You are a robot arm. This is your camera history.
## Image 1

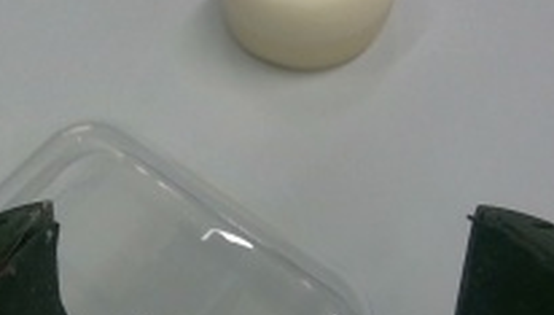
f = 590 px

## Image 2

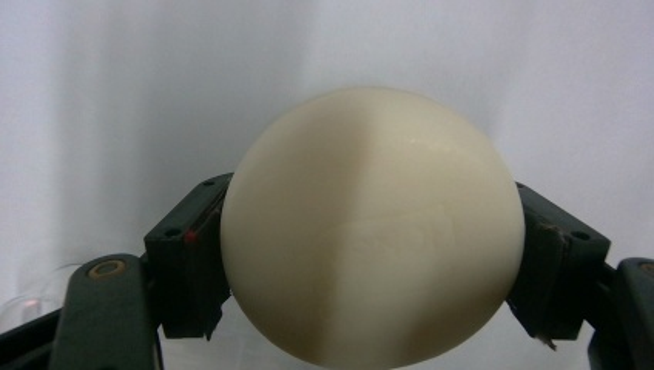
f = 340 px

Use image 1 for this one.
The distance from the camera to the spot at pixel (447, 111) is 22.7 centimeters.
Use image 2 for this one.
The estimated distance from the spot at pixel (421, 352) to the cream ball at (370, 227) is 3.4 centimeters.
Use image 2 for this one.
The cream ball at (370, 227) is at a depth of 6.9 centimeters.
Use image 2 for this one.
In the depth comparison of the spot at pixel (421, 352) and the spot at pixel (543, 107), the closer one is the spot at pixel (421, 352).
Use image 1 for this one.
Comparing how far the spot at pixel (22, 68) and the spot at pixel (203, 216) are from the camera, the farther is the spot at pixel (22, 68).
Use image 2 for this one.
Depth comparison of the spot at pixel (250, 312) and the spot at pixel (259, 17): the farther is the spot at pixel (259, 17).
